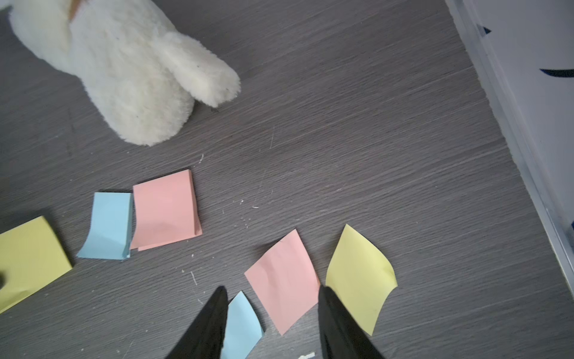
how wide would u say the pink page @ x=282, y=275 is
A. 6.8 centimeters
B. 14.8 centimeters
A. 6.8 centimeters
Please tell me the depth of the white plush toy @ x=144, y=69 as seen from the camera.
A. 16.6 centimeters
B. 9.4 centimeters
A. 16.6 centimeters
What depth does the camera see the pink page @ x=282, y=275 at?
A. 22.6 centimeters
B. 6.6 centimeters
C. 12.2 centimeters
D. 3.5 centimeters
A. 22.6 centimeters
